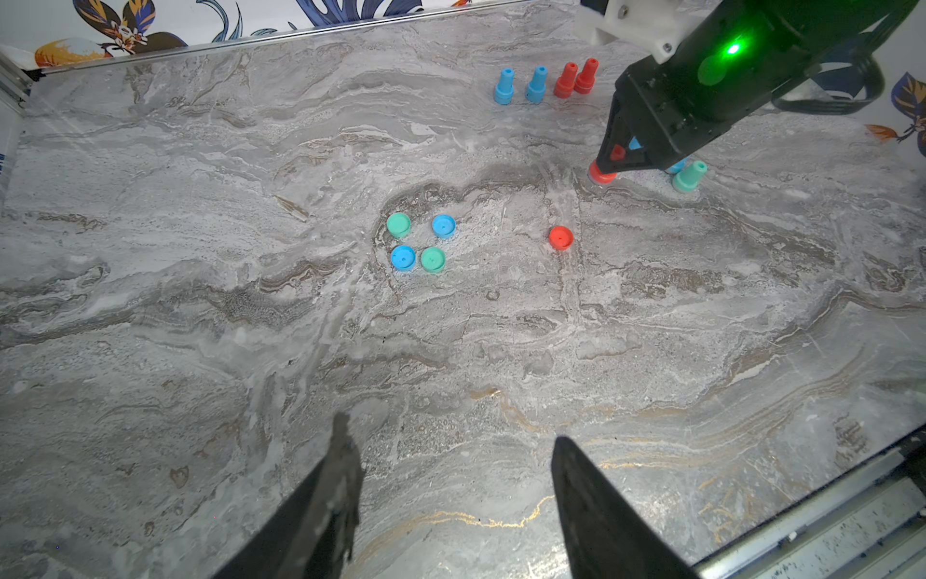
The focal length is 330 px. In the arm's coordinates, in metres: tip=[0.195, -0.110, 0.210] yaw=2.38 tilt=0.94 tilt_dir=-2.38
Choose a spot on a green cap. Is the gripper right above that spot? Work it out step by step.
Green cap: pixel (397, 224)
Where the gripper would land: (438, 452)
Gap right in the image ≈ -0.052 m
Gap up in the image ≈ 0.212 m
Image right, in the arm's axes = (cos(yaw), sin(yaw)) = (cos(2.38), sin(2.38)) = (-0.724, 0.690)
Image up, in the arm's axes = (-sin(yaw), cos(yaw)) = (-0.690, -0.724)
Move = gap right * image right + gap up * image up = -0.052 * (-0.724, 0.690) + 0.212 * (-0.690, -0.724) = (-0.109, -0.189) m
Goal = tip + move = (0.195, -0.110) + (-0.109, -0.189) = (0.086, -0.299) m
Distance to move = sqrt((-0.109)^2 + (-0.189)^2) = 0.218 m
Lined up (within 0.02 m)? 0.218 >= 0.02, so no
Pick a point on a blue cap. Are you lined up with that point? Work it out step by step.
Blue cap: pixel (403, 254)
Where the gripper would land: (438, 452)
Gap right in the image ≈ -0.043 m
Gap up in the image ≈ 0.175 m
Image right, in the arm's axes = (cos(yaw), sin(yaw)) = (cos(2.38), sin(2.38)) = (-0.724, 0.690)
Image up, in the arm's axes = (-sin(yaw), cos(yaw)) = (-0.690, -0.724)
Move = gap right * image right + gap up * image up = -0.043 * (-0.724, 0.690) + 0.175 * (-0.690, -0.724) = (-0.090, -0.156) m
Goal = tip + move = (0.195, -0.110) + (-0.090, -0.156) = (0.105, -0.266) m
Distance to move = sqrt((-0.090)^2 + (-0.156)^2) = 0.180 m
Lined up (within 0.02 m)? 0.180 >= 0.02, so no
